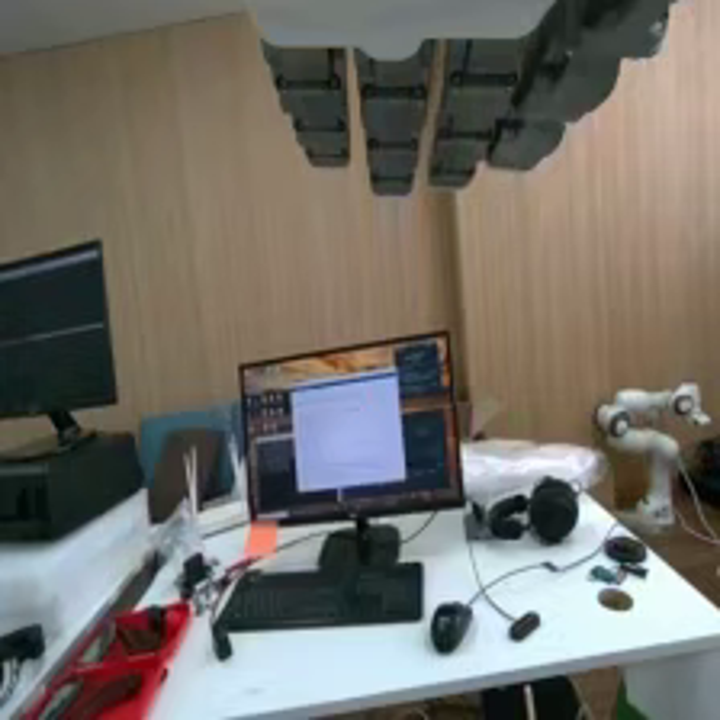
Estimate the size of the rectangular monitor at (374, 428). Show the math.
Real size ≈ 52.4 cm
Edges: (250, 439), (455, 421)
Apparent size = √((455 - 250)² + (439 - 421)²) = 206 px
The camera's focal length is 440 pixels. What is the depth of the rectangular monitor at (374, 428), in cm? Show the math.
Distance = focal length × real size / apparent size = 440 × 52.4 / 206 = 111.9 cm
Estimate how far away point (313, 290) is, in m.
2.649
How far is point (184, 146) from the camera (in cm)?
258.6
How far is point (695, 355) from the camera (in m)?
2.606
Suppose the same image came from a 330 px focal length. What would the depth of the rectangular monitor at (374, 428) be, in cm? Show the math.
Distance = focal length × real size / apparent size = 330 × 52.4 / 206 = 83.9 cm
